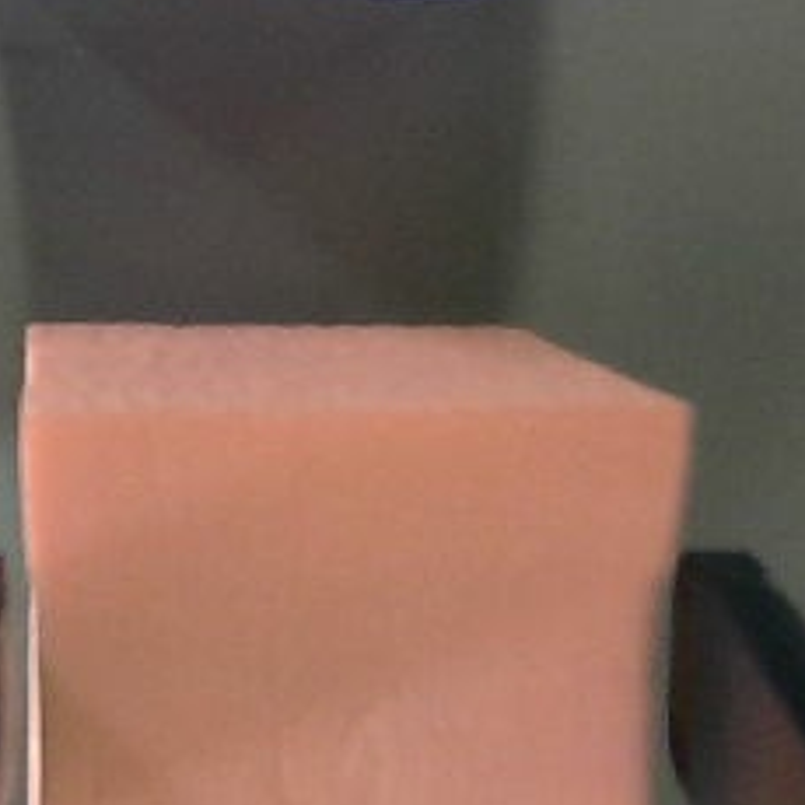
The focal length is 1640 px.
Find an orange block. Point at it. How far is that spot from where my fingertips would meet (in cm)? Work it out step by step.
Where the fingertips would meet: pixel (346, 637), depth ≈ 15.9 cm
Orange block: pixel (351, 561), depth ≈ 14.7 cm
Ahead = object depth - fingertip depth = 14.7 - 15.9 = -1.2 cm
Right of the fingertips ≈ 0.0 cm
Down from the fingertips ≈ -1.0 cm
Straight-line distance = sqrt(ahead^2 + right^2 + down^2) = sqrt((-1.2)^2 + 0.0^2 + (-1.0)^2) = 1.6 cm
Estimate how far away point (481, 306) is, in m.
0.210
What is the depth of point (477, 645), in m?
0.149
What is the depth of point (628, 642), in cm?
15.1
